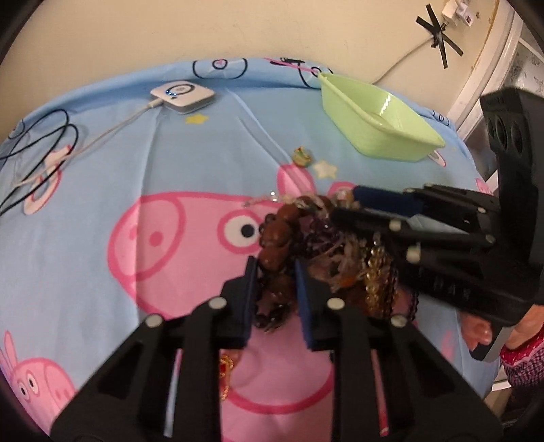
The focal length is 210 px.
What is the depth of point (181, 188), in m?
0.154
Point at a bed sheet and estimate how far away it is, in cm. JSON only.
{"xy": [136, 231], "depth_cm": 12.7}
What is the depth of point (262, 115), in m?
0.233
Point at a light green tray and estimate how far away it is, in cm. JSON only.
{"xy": [378, 123], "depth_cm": 17.7}
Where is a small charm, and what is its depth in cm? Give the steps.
Position in the image: (301, 157)
Endpoints: (294, 150), (307, 166)
Span in the image = √((307 − 294)² + (166 − 150)²) = 21 px
Real span ≈ 2.0 cm
Distance from the camera = focal length × real span / span in the image = 210 × 2.0 / 21 = 20.0 cm
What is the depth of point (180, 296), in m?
0.112
